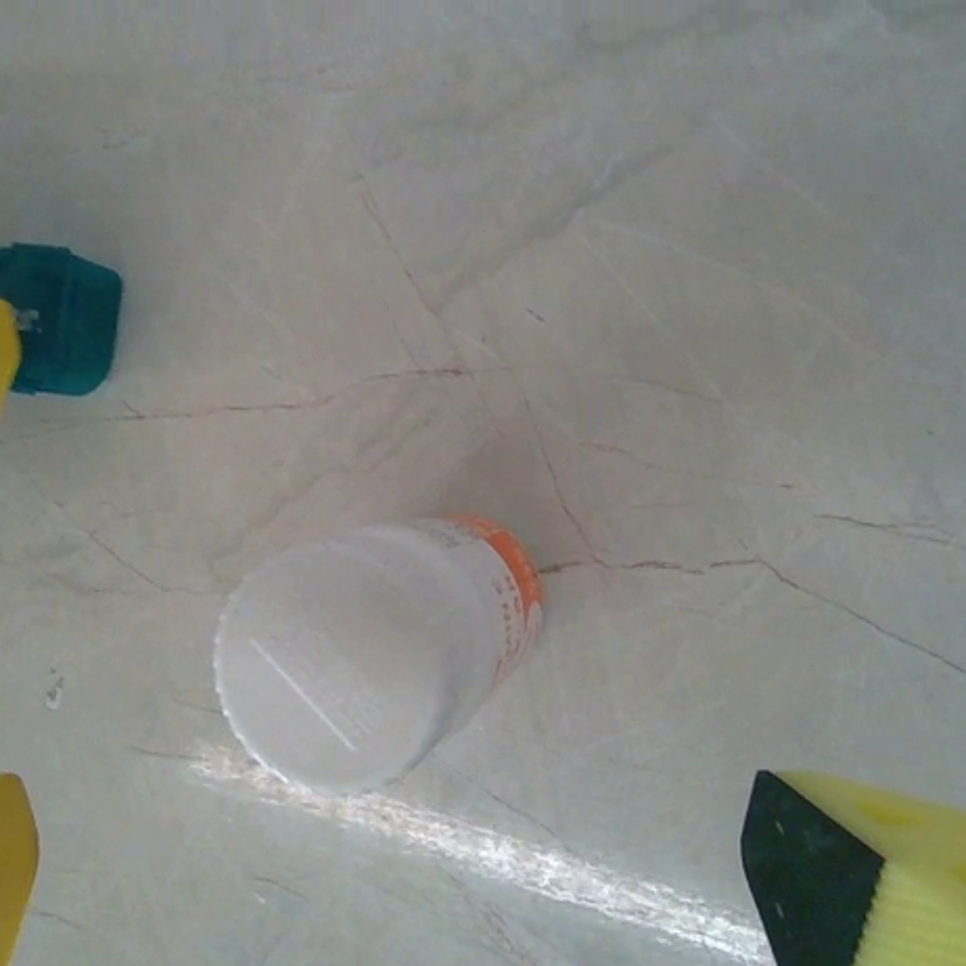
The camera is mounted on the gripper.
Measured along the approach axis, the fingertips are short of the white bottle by 36 millimeters.
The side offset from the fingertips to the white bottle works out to 2 millimeters left.
